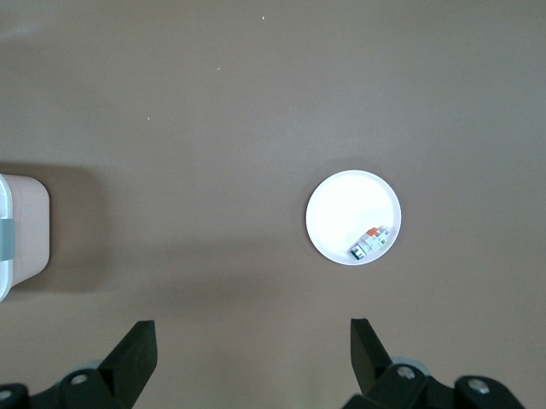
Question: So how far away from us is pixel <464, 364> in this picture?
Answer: About 0.672 m

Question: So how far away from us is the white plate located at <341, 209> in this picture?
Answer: About 0.648 m

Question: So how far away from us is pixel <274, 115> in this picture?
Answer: About 0.641 m

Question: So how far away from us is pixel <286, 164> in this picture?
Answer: About 0.647 m

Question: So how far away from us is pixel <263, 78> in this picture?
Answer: About 0.636 m

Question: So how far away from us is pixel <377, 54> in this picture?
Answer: About 0.632 m

